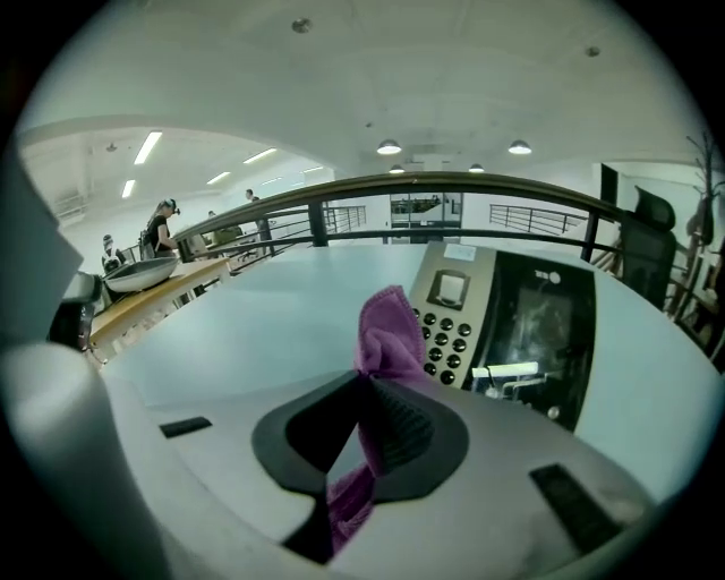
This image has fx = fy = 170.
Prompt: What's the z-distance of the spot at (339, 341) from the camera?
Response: 0.191 m

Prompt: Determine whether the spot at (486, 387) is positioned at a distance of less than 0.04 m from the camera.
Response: no

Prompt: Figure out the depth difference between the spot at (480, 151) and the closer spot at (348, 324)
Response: 3.782 m

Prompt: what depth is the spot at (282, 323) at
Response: 0.230 m

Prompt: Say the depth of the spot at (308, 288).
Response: 0.333 m

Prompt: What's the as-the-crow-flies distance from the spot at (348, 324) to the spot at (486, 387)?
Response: 0.166 m

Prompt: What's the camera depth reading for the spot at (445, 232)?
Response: 0.676 m

